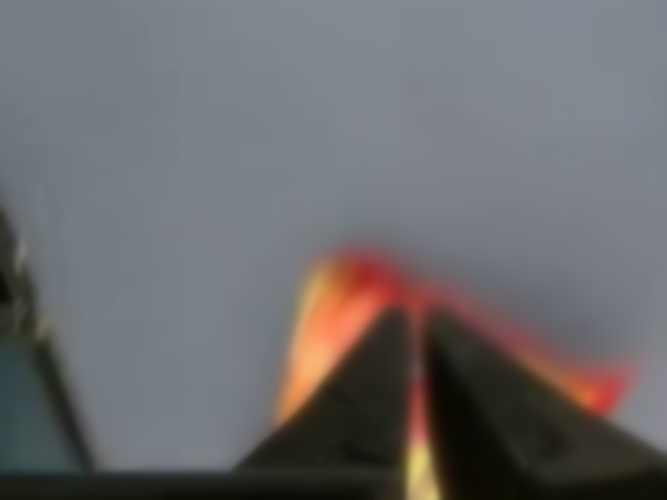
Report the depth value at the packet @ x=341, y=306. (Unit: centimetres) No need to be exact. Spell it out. Twenty-four centimetres.
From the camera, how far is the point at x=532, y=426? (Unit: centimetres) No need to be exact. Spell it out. Seven centimetres.
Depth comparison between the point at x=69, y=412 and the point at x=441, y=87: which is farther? The point at x=69, y=412.
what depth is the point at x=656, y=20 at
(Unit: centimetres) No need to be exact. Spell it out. Nineteen centimetres.
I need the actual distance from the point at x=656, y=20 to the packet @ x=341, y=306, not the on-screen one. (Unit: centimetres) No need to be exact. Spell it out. Fourteen centimetres.
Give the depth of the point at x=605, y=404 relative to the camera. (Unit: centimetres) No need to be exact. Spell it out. Twenty-two centimetres.
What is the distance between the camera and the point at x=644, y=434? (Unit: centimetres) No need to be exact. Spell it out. Twenty-one centimetres.
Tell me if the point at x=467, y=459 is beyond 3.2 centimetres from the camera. Yep.
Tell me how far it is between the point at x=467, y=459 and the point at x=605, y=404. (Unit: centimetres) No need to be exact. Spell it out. Sixteen centimetres.
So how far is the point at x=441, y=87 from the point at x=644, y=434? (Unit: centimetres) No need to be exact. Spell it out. Fourteen centimetres.
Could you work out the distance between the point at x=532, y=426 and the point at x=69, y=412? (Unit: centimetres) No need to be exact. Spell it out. Thirty-three centimetres.
